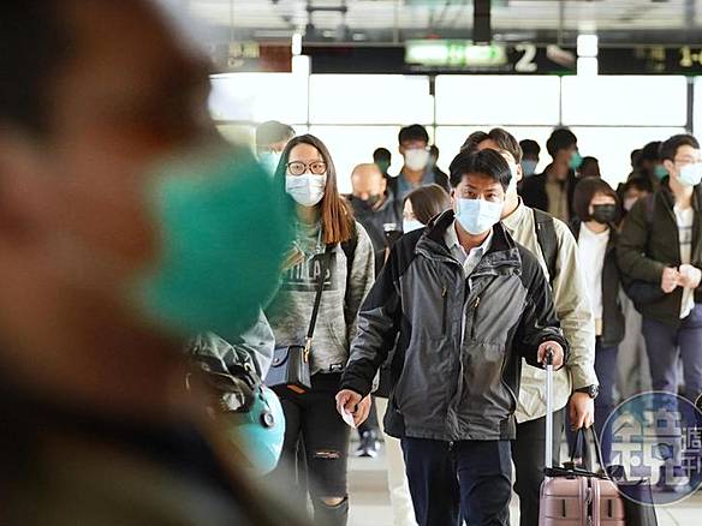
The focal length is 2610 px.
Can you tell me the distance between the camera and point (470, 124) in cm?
2949

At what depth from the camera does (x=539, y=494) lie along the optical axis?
9.05m

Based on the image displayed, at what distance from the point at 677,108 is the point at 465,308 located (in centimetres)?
2097

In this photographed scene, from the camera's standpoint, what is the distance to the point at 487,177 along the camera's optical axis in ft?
29.5

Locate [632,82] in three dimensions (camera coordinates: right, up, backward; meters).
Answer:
(2.91, 1.87, -26.95)

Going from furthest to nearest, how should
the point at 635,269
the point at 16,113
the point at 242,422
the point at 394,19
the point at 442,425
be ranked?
1. the point at 394,19
2. the point at 635,269
3. the point at 442,425
4. the point at 242,422
5. the point at 16,113

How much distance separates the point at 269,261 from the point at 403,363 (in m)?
7.56

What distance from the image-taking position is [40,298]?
101cm

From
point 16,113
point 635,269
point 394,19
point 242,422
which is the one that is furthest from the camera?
point 394,19

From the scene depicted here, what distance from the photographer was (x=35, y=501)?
40.3 inches

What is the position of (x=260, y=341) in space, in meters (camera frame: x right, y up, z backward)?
(-0.04, -0.04, -1.25)

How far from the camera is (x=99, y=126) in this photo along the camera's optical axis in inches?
40.7

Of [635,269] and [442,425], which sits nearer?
[442,425]

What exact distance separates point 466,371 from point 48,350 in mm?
7381

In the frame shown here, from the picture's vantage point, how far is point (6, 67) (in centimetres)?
101

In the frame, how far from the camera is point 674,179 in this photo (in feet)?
46.6

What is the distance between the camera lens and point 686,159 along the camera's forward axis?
14224 mm

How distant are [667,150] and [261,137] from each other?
44.3 feet

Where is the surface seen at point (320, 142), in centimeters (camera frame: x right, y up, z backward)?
(-12, 47, -1008)

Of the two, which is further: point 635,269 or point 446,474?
point 635,269

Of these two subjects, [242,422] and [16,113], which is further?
[242,422]

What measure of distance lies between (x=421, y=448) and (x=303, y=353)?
1.14 m

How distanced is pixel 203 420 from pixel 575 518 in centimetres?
750
